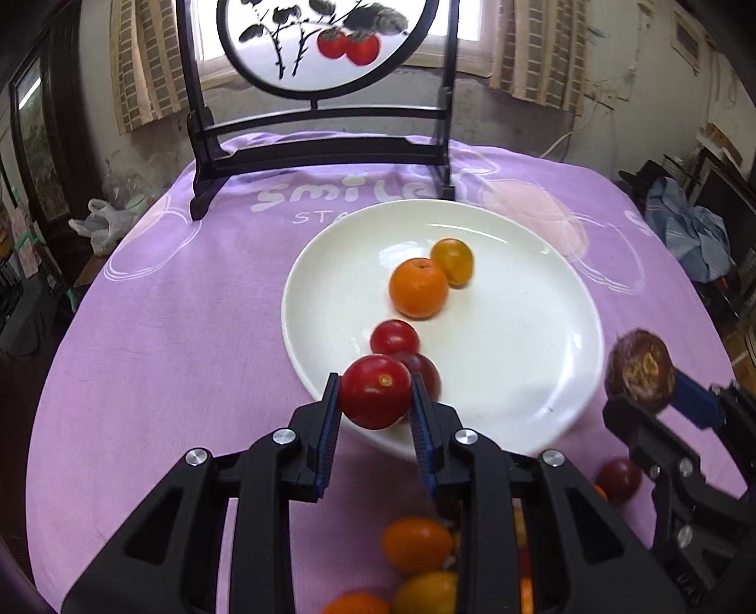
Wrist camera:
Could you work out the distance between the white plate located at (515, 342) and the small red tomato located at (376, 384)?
6.2 in
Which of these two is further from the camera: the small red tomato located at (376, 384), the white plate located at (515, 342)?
the white plate
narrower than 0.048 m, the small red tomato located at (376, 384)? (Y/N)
Y
